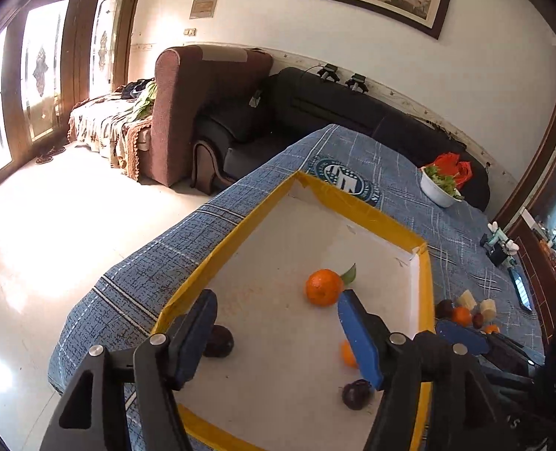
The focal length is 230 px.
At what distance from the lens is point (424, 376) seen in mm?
54

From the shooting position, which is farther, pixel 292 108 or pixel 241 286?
pixel 292 108

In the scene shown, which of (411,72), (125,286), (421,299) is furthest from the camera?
(411,72)

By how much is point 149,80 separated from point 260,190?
2235 mm

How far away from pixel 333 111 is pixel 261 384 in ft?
5.078

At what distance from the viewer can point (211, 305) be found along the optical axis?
4.21 inches

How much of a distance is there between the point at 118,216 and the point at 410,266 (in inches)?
56.11

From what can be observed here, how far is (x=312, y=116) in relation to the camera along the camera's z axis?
4.614 ft

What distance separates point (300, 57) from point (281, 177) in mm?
1648

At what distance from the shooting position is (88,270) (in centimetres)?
83.6

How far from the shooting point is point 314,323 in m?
0.202

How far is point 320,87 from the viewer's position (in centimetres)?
133.7

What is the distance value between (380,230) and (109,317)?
0.355 meters

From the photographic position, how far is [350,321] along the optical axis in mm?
91

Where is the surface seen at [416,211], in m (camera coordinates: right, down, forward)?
(0.301, -0.032, 0.433)

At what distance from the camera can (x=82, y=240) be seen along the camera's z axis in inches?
36.70

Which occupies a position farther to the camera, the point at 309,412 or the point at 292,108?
the point at 292,108

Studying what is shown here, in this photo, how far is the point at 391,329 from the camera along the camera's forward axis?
21.5cm

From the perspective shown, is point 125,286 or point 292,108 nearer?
point 125,286

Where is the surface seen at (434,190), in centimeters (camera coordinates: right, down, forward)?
(40.8, -9.4, 49.0)

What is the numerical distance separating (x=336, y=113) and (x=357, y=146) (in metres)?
0.946

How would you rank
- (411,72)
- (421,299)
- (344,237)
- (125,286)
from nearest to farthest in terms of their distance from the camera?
(125,286) → (421,299) → (344,237) → (411,72)

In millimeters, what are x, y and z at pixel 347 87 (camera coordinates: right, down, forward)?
(483, -973, 1343)
